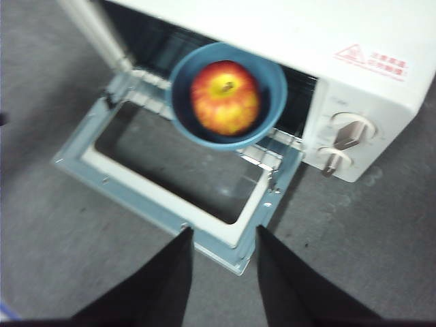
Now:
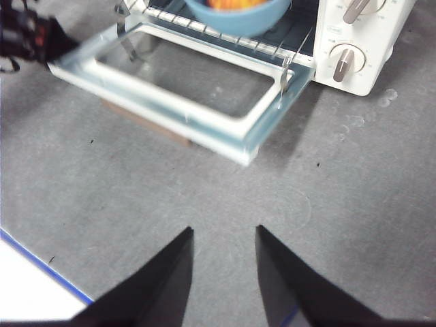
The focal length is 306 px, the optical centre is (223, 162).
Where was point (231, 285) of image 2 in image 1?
out of view
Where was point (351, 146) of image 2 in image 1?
[337, 227]
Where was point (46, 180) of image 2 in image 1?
[40, 251]
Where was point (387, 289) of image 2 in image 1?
out of view
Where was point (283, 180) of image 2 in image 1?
hidden
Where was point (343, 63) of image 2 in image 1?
[331, 168]
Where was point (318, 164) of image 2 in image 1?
[306, 245]
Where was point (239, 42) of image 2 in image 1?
hidden
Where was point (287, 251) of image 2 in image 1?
on the gripper
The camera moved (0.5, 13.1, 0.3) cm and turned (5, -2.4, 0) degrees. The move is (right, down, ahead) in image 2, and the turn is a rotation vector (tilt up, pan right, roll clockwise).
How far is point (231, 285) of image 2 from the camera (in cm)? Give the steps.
In image 1: out of view, so can't triangulate
Depth ~ 31.8 cm
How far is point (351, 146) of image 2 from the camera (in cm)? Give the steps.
In image 1: (337, 227)
Lens distortion: small
Corrected for the turn = (337, 227) rotated by (-5, 2.4, 0) degrees = (355, 257)
Disparity in y = 257 - 146 = 111 px
Pixels from centre = 257 - 162 = 95 px
Depth = (focal length * move down - pixels from centre * move ahead) / disparity = (306 * 13.1 - 95 * 0.3) / 111 = (4008.6 - 28.5) / 111 = 3980.1 / 111 = 35.9 cm
